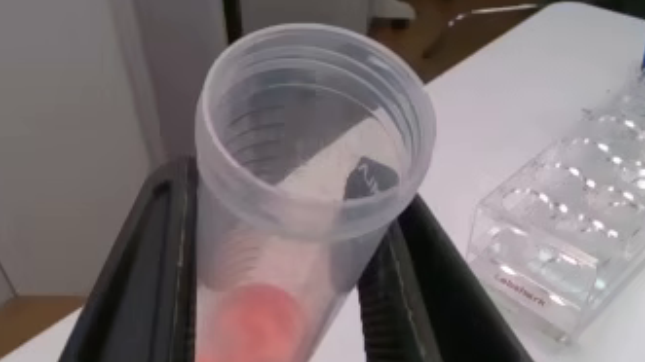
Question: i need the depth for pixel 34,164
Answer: Maybe 109 cm.

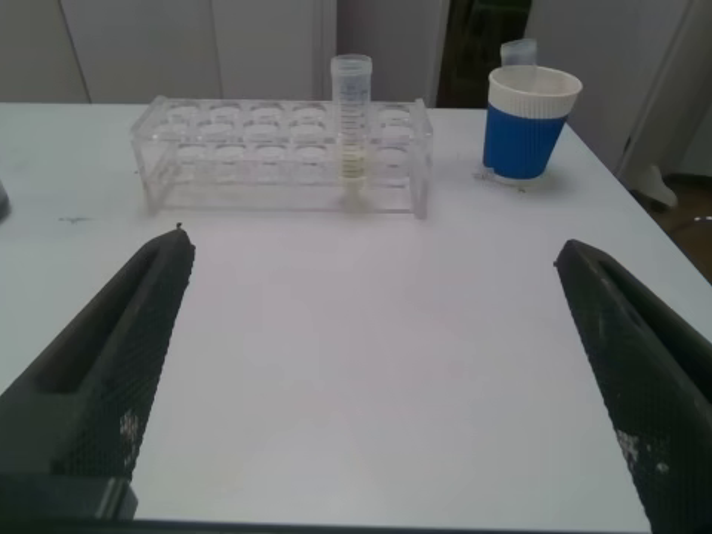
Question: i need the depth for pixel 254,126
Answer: Maybe 40 cm.

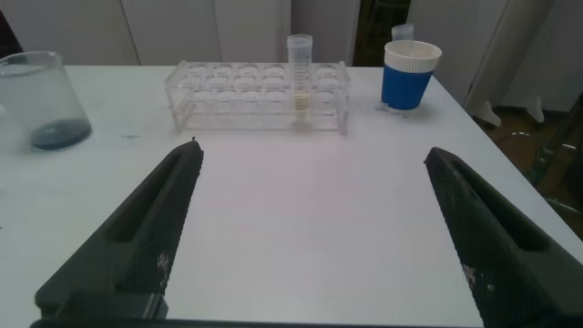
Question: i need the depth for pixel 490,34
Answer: Maybe 135 cm.

